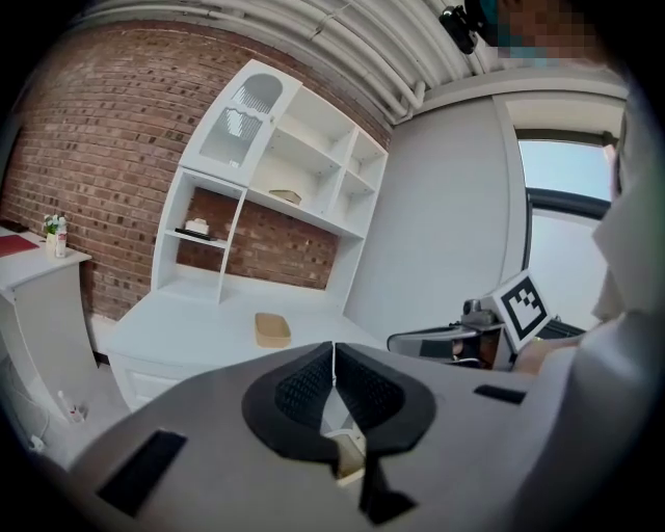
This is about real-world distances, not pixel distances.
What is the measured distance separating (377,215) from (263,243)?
1.018m

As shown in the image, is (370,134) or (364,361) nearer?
(364,361)

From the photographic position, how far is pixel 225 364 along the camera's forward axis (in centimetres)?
32.4

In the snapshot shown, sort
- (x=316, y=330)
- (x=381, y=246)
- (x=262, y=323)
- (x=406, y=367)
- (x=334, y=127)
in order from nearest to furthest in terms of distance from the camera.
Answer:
1. (x=406, y=367)
2. (x=262, y=323)
3. (x=316, y=330)
4. (x=334, y=127)
5. (x=381, y=246)

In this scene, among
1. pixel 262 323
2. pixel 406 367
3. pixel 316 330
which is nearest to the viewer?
pixel 406 367

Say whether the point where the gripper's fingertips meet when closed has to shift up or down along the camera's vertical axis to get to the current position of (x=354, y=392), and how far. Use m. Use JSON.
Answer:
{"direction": "down", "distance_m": 0.021}

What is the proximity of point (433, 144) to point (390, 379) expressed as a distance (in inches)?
67.17

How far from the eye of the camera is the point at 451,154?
0.907m

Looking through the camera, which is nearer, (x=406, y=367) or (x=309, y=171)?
(x=406, y=367)

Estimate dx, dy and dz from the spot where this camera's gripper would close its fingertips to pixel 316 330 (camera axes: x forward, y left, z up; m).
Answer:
(0.579, 0.080, -0.251)

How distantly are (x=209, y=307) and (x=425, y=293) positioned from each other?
1168 mm

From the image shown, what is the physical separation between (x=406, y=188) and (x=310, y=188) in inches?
32.64

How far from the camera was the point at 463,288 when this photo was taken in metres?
0.749

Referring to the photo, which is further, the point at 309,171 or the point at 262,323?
the point at 309,171

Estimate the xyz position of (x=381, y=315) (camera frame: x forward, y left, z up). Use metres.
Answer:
(1.129, -0.374, -0.382)

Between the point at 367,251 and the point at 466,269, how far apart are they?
2.626 feet

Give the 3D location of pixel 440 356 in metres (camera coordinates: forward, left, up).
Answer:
(0.138, -0.118, -0.101)

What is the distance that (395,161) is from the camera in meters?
1.352

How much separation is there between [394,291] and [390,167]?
1.217 meters

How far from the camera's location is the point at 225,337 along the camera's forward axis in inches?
16.73

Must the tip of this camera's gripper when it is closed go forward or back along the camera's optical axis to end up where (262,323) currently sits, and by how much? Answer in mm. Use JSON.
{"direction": "forward", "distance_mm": 464}

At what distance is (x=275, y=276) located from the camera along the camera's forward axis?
1050 mm

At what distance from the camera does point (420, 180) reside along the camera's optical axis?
110.5cm

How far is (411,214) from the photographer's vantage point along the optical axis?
111.7 cm

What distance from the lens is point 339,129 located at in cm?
85.6

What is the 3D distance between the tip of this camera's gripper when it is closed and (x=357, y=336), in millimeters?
719

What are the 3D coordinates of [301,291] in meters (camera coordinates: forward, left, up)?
(1.074, 0.211, -0.186)
